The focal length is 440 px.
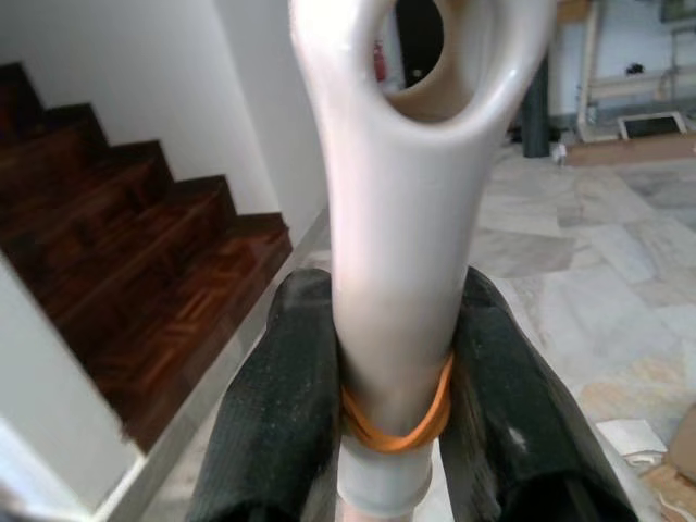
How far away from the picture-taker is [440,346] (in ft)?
0.227

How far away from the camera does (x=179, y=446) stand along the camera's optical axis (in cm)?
103.5

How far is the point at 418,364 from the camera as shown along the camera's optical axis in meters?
0.069

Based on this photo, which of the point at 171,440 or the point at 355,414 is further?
the point at 171,440

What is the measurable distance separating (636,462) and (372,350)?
98.8 centimetres

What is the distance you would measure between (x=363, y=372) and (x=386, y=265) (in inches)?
0.76

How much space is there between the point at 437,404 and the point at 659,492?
0.955m

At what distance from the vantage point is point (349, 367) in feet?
0.228

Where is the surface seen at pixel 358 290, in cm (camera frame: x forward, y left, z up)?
(6.4, -0.1, -0.4)

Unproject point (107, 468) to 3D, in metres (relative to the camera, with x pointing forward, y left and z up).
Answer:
(0.880, 0.493, -0.417)

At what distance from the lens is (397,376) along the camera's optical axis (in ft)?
0.226

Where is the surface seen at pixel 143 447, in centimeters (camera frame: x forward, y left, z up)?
(94.6, 45.2, -40.4)

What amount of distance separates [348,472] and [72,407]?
936 mm

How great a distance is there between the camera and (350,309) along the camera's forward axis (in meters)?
0.066

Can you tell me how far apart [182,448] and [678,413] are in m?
1.078

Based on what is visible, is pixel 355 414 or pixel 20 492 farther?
pixel 20 492

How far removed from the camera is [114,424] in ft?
2.933

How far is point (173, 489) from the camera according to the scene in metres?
0.970

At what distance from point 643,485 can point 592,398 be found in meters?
0.193

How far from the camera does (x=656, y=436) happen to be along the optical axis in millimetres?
849
